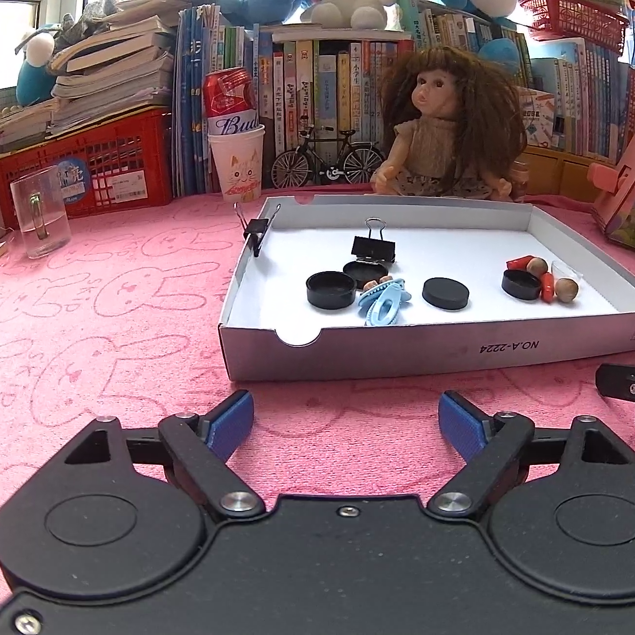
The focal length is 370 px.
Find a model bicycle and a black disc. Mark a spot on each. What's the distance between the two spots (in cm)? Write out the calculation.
Model bicycle: pixel (300, 166), depth ≈ 50.1 cm
Black disc: pixel (447, 294), depth ≈ 24.5 cm
Offset in the image plane ≈ 24.1 cm
Depth offset = 50.1 − 24.5 = 25.6 cm
Distance = √(offset in the image plane² + depth offset²) = √(24.1² + 25.6²) = 35.2 cm
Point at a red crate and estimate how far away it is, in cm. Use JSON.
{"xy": [113, 166], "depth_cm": 43.6}
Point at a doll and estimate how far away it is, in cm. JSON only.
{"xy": [455, 135], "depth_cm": 41.1}
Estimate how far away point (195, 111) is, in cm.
43.4
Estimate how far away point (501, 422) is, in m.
0.10
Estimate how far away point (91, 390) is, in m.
0.17
